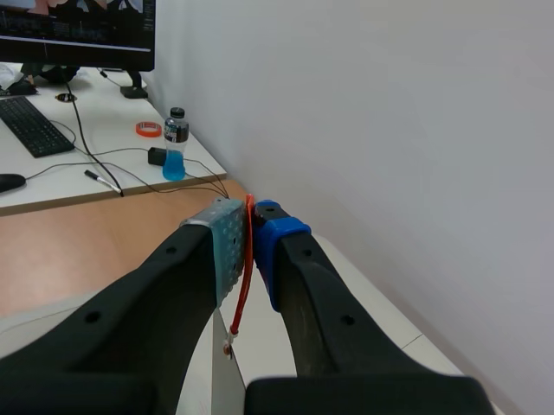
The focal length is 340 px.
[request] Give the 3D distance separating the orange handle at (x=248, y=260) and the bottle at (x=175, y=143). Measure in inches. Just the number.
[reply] 36.4
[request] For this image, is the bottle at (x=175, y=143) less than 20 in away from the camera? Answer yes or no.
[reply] no
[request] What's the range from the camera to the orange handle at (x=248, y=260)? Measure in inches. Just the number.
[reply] 5.1
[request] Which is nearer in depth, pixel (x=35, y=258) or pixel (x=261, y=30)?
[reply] pixel (x=35, y=258)
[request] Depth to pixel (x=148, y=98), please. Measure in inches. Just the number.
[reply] 60.1
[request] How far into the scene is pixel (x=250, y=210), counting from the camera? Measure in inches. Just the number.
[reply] 5.0
